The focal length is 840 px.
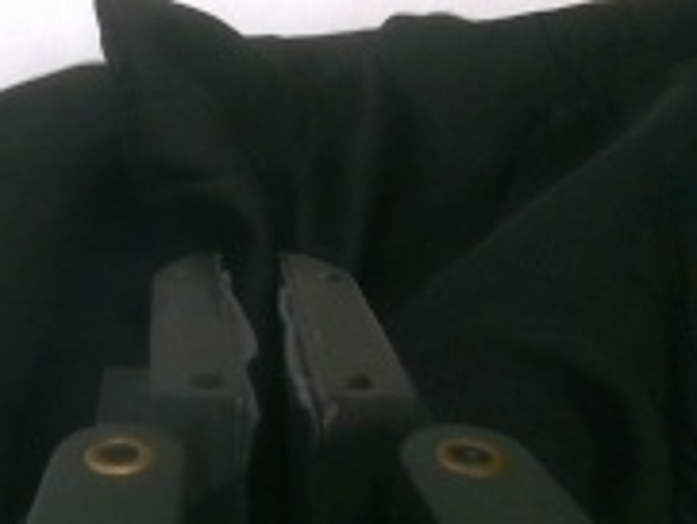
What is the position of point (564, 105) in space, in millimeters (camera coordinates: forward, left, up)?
(211, -48, 36)

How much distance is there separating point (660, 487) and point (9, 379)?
0.12m

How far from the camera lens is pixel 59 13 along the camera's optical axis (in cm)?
18.0

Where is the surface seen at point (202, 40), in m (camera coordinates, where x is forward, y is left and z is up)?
(0.161, 0.029, 0.043)

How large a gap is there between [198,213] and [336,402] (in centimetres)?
6.2

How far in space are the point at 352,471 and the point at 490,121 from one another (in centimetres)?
13.2

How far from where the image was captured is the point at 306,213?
0.17m

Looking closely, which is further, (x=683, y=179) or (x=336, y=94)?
(x=683, y=179)

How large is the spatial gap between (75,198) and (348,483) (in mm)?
77

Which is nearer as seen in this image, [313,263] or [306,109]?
[313,263]

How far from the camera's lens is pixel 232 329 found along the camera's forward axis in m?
0.09

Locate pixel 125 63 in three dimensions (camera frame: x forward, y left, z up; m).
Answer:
(0.146, 0.040, 0.036)

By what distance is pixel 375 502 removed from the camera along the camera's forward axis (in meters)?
0.08

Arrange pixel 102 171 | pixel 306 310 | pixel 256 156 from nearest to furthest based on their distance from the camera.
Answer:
pixel 306 310 < pixel 102 171 < pixel 256 156

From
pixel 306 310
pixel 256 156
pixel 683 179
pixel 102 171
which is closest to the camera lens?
pixel 306 310

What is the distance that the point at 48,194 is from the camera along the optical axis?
5.11 inches

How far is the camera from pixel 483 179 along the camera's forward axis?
19.0cm

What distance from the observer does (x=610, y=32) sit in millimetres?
228

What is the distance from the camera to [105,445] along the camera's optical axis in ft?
0.23

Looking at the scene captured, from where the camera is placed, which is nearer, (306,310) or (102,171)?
(306,310)

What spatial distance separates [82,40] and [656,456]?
0.469 feet

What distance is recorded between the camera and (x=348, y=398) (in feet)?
0.26
